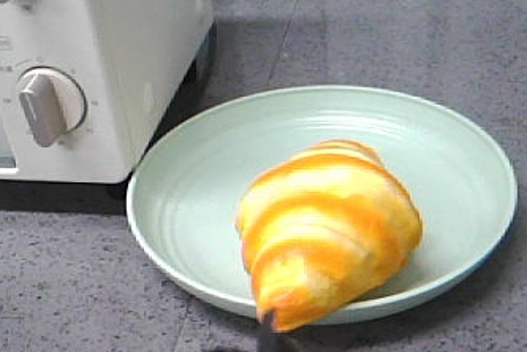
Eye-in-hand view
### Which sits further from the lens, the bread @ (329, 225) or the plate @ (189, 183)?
the plate

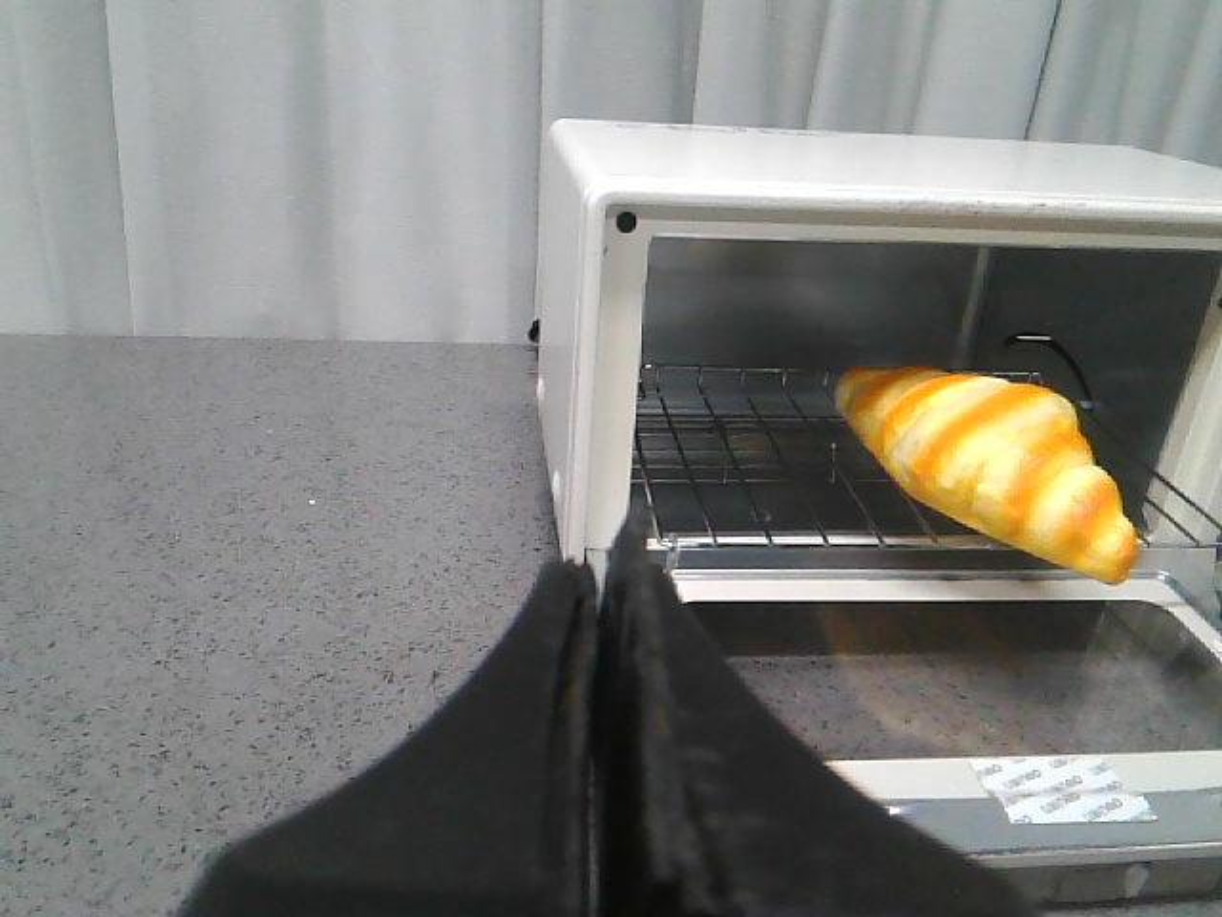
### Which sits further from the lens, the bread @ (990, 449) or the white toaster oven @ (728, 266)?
the white toaster oven

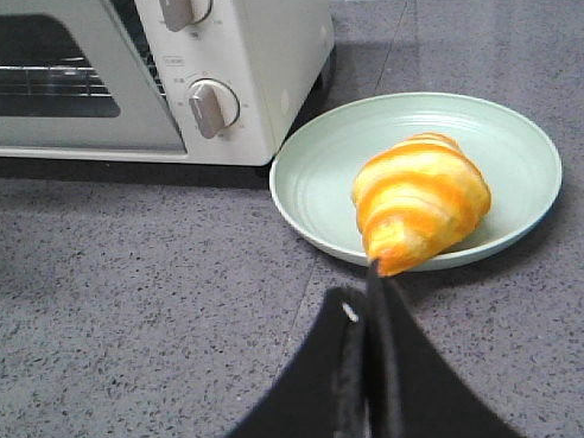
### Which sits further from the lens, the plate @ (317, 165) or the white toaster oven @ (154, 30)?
the plate

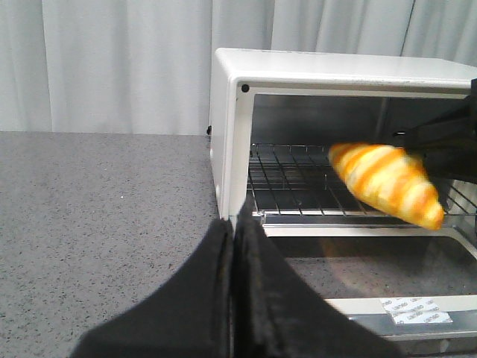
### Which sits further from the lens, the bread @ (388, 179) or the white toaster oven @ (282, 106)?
the white toaster oven

